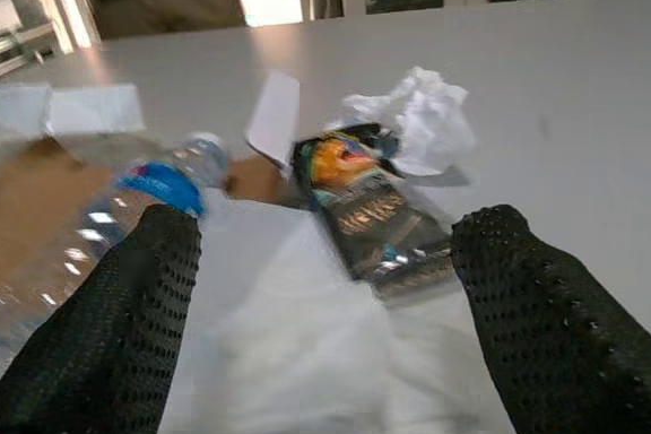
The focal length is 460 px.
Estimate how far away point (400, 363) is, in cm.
14.3
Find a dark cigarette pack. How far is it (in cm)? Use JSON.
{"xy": [393, 246], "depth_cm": 17.4}
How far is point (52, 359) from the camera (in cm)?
5.7
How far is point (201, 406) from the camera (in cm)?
13.7
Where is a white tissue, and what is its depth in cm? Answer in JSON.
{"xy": [424, 107], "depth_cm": 25.7}
